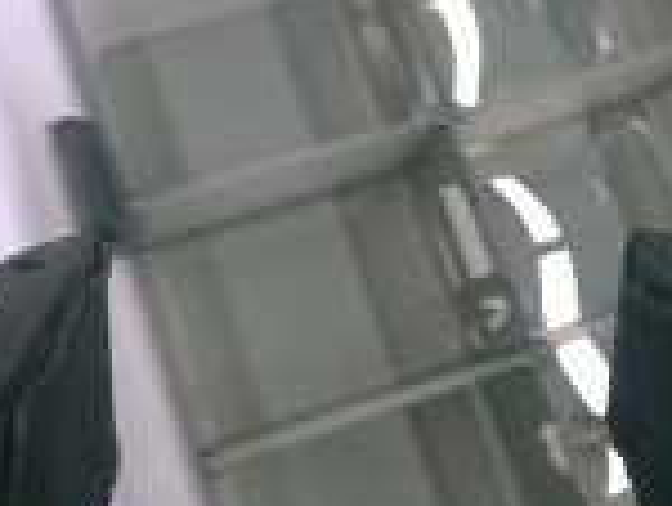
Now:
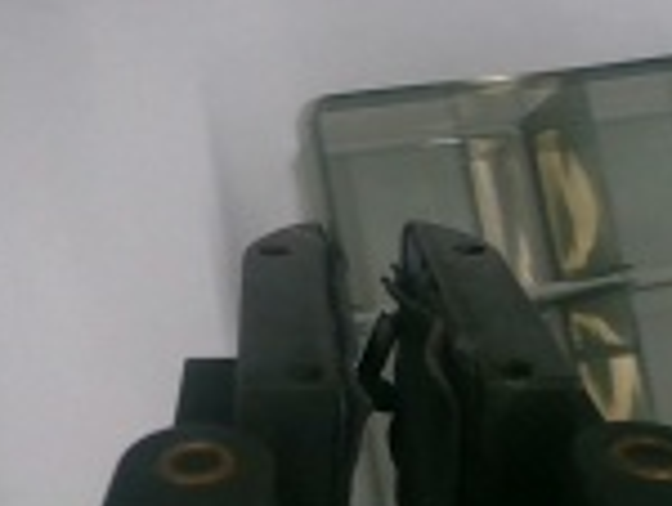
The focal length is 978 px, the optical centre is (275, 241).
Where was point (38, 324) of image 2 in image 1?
out of view
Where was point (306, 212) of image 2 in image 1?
[104, 113]
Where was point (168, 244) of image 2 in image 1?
out of view
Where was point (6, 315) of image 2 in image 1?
out of view
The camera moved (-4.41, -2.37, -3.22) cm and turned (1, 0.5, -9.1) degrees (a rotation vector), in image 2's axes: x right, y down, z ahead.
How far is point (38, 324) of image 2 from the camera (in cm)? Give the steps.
Match in image 1: out of view, so can't triangulate
Depth by eye ≈ 24.1 cm
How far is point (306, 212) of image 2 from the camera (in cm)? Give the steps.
Match in image 1: (104, 113)
Lens distortion: small
Without the rotation = (104, 113) rotated by (-1, -0.5, 9.1) degrees = (117, 104)
Parallax in x = 117 - 306 = -189 px
Pixels from centre = 117 - 275 = -158 px
Depth = (focal length · move right - pixels from centre · move ahead) / parallax = (978 · (-4.41) - (-158) · (-3.22)) / (-189) = (-4312.98 - 508.76) / (-189) = -4821.74 / (-189) = 25.5 cm
